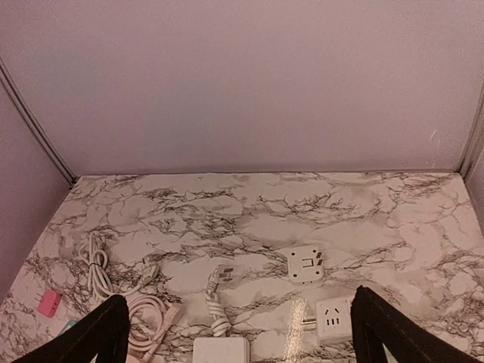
[INFO] fingertip-to-cube socket at (333,317) distance: 26.1 cm
